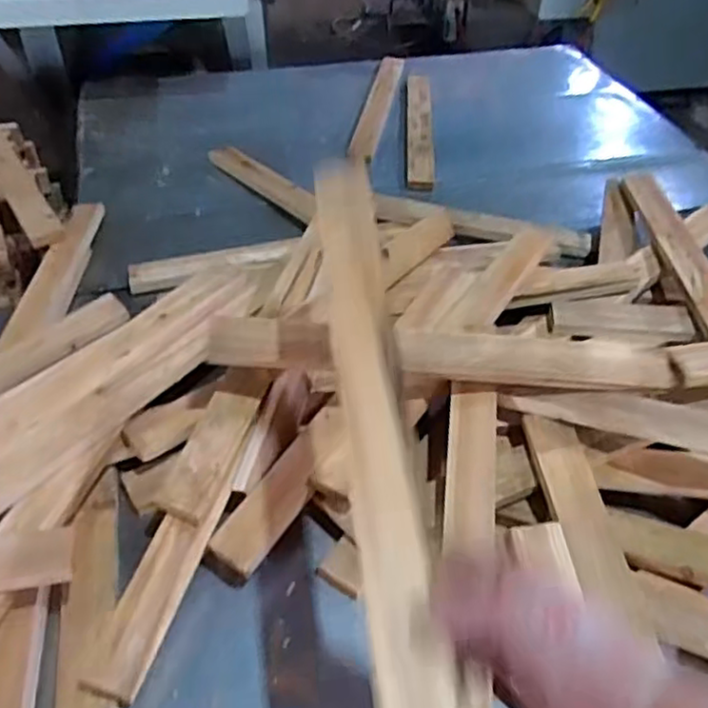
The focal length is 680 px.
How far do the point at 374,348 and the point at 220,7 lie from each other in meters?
1.233

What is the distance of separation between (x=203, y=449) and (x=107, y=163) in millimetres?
876

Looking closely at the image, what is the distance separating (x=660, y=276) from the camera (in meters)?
1.011

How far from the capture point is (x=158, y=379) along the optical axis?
0.808 metres

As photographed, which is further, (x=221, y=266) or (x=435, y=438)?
(x=221, y=266)

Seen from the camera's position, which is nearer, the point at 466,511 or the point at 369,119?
the point at 466,511

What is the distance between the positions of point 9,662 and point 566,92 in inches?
70.00

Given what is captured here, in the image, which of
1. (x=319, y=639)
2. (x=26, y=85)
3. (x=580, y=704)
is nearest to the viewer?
(x=580, y=704)

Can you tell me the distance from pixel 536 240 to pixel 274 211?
477 millimetres

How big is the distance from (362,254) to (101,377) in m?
0.381

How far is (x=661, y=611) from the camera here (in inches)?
24.41

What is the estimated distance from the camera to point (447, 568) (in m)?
0.620

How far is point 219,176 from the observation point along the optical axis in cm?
131.4

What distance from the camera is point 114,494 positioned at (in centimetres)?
76.2

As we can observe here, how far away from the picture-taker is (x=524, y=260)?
95.6cm

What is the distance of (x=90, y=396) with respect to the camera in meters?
0.776

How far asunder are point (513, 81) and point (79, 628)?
1765 millimetres

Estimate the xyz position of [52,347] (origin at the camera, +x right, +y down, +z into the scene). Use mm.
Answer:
(-389, -8, 883)

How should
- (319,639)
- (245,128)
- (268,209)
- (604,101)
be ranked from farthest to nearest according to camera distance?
(604,101), (245,128), (268,209), (319,639)

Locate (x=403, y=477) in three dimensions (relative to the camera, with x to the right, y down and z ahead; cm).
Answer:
(3.3, 8.4, 46.1)

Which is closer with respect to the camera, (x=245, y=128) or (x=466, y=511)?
(x=466, y=511)

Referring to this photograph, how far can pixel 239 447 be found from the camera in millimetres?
738

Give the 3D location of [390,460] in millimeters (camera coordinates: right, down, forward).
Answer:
(25, 73, 467)
